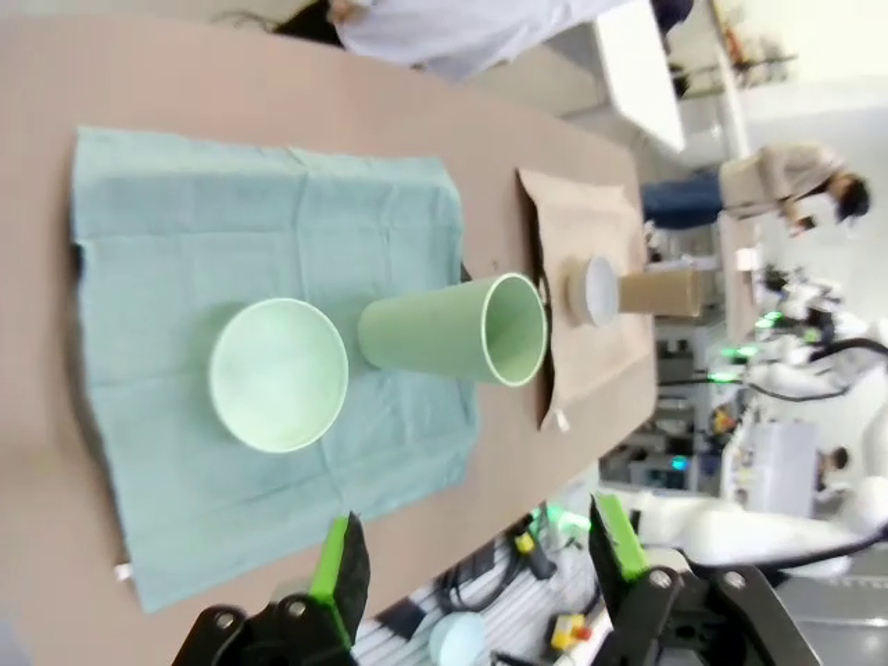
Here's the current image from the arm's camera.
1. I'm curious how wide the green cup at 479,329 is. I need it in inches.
2.8 inches, roughly.
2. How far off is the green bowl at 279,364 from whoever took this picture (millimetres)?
Looks like 400 millimetres.
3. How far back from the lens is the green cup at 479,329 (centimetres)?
The depth is 36.2 centimetres.
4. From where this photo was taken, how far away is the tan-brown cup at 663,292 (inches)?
Close to 30.1 inches.
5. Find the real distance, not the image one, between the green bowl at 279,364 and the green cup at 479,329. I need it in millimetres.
About 166 millimetres, straight-line.
